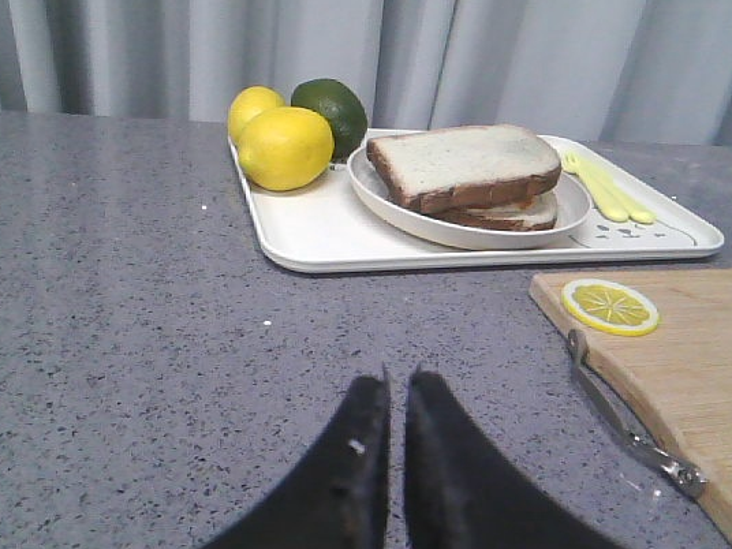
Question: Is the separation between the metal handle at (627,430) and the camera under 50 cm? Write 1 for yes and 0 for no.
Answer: 1

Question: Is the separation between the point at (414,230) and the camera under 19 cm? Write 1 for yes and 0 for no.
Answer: 0

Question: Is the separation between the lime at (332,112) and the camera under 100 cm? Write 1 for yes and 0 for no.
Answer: 1

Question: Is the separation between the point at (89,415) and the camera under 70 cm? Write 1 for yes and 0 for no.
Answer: 1

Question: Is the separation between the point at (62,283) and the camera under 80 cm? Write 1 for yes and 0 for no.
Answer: 1

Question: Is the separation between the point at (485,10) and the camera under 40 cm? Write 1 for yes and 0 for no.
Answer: 0

